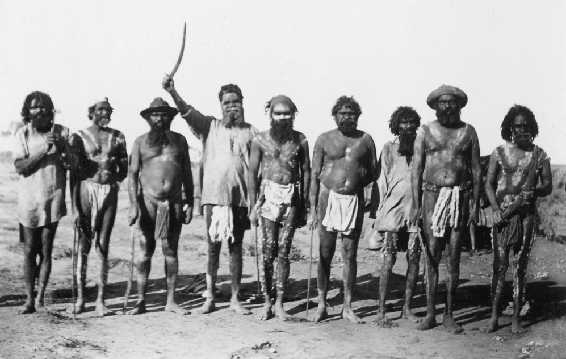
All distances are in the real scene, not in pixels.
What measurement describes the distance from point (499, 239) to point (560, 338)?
110 centimetres

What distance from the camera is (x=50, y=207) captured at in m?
6.20

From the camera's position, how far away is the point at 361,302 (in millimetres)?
7215

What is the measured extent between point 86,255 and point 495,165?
444 centimetres

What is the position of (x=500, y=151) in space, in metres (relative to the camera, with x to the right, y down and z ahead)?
(2.25, -0.29, 6.08)

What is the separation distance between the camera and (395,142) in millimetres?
6688

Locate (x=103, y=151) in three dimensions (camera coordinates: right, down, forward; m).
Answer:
(-1.94, -0.30, 6.31)

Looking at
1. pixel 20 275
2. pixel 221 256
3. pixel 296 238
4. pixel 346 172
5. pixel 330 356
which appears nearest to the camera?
pixel 330 356

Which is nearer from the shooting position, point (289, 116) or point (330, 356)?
point (330, 356)

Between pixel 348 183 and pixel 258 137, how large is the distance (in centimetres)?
110

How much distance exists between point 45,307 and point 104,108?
224 cm

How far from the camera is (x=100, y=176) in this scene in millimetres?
6297

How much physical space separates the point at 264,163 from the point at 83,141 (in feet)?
6.42

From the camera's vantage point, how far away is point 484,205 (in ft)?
22.2

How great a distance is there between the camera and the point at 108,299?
23.3 ft

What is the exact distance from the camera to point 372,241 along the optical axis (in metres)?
11.1

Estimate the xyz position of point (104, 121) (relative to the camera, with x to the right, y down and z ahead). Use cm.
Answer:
(-195, -63, 641)

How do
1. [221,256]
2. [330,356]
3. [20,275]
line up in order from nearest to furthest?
[330,356] < [20,275] < [221,256]

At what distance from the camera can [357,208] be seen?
6.22 m

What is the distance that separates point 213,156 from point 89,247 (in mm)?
1675

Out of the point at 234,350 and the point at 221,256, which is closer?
the point at 234,350

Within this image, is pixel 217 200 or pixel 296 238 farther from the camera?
pixel 296 238

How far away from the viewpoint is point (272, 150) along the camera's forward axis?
6297 millimetres
